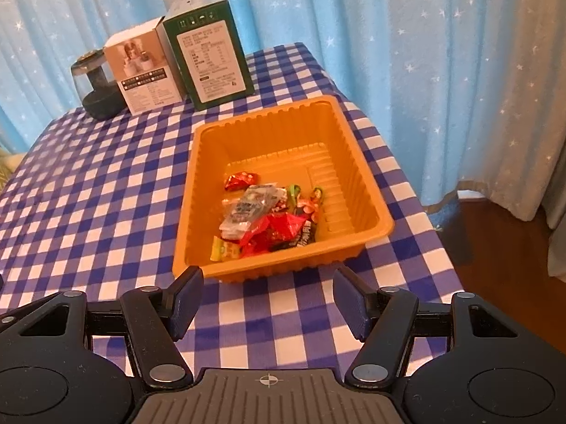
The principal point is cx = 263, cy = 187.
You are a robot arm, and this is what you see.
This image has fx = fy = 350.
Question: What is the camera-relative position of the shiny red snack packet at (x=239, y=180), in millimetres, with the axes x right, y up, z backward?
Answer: -39, 13, -477

